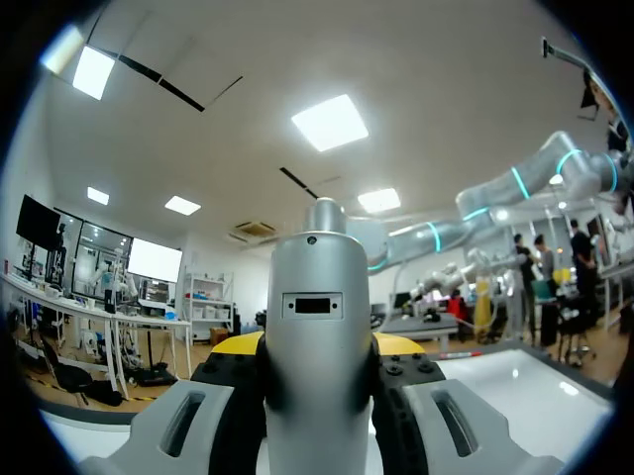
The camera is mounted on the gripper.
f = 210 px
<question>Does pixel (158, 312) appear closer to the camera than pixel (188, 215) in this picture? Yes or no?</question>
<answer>yes</answer>
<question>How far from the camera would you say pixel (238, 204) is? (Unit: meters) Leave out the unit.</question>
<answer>3.37</answer>
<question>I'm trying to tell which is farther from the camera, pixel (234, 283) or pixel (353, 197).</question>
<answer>pixel (234, 283)</answer>
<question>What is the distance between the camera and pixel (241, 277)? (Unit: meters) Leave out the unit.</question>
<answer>5.10</answer>
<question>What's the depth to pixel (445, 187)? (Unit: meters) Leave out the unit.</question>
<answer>2.88</answer>
